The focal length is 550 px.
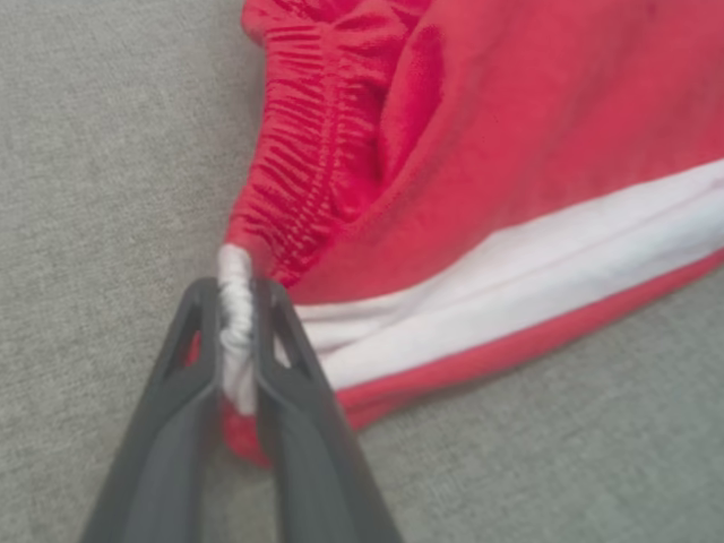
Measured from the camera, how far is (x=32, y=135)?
0.461ft

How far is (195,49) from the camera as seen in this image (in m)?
0.181

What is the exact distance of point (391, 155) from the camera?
0.127 metres

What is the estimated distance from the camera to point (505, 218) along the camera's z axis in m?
0.138

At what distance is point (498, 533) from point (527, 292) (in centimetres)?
5.0

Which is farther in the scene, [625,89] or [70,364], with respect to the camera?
[625,89]

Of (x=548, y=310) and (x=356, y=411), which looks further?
(x=548, y=310)

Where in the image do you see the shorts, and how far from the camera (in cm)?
(542, 106), 13.7 cm

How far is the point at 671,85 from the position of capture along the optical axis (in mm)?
163

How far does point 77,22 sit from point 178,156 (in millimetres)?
84

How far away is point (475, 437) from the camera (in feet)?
0.410

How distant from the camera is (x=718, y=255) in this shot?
169 mm

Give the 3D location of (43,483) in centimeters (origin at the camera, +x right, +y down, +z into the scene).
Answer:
(-5.8, 4.0, 9.3)

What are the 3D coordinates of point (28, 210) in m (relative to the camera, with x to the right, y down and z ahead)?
(-0.082, -0.015, 0.125)

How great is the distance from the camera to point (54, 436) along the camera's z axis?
98 mm

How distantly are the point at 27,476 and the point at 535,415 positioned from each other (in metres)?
0.106

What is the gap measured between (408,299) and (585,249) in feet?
0.157

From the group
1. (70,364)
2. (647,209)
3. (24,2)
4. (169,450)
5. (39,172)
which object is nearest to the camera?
(169,450)
